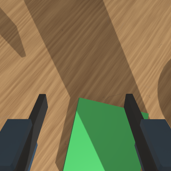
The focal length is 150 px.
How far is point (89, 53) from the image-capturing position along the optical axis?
0.197 metres

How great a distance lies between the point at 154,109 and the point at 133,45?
0.301ft

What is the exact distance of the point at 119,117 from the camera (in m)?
0.186

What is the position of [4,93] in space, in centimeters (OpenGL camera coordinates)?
(-9.3, -0.9, -17.2)

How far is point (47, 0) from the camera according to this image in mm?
195

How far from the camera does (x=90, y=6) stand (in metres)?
0.206

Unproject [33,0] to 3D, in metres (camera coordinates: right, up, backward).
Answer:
(-0.067, 0.108, -0.192)

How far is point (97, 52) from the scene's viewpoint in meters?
0.199

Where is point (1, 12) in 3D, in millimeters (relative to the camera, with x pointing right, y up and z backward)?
(-102, 89, -183)

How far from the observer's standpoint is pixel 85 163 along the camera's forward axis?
0.172m

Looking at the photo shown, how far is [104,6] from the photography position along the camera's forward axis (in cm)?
21.0

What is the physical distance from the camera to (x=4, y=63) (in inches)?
6.94

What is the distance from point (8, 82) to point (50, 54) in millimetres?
60

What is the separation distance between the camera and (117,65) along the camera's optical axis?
7.96 inches
